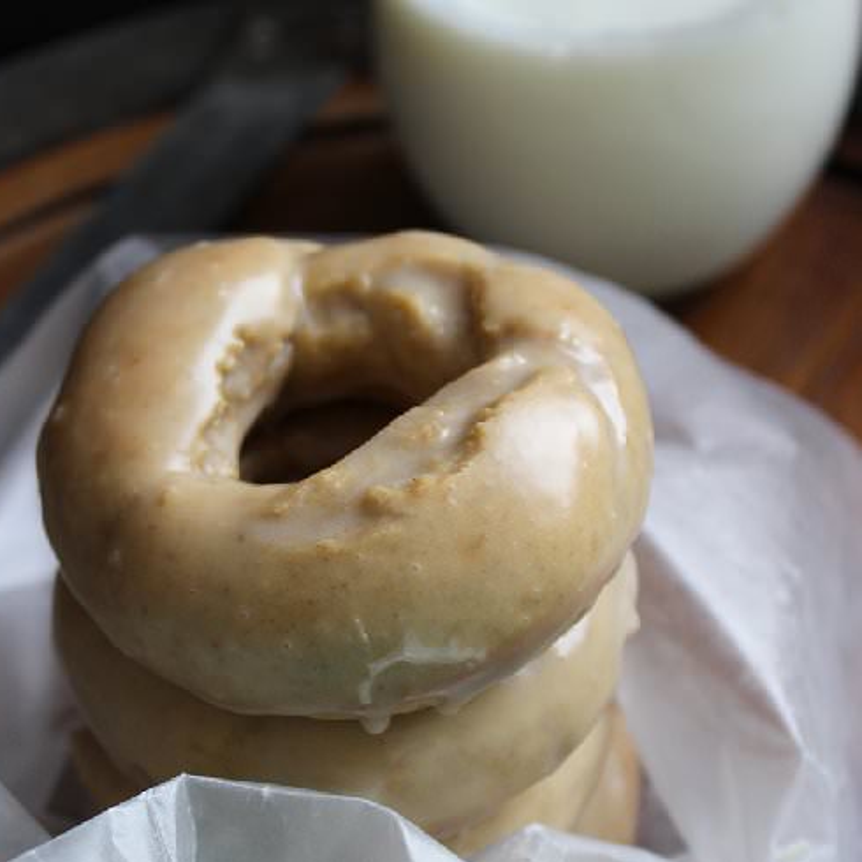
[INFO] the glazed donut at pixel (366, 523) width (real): 8.1 cm.
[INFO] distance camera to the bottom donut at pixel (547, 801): 38.4 cm.
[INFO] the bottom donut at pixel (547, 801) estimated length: 8.5 cm.
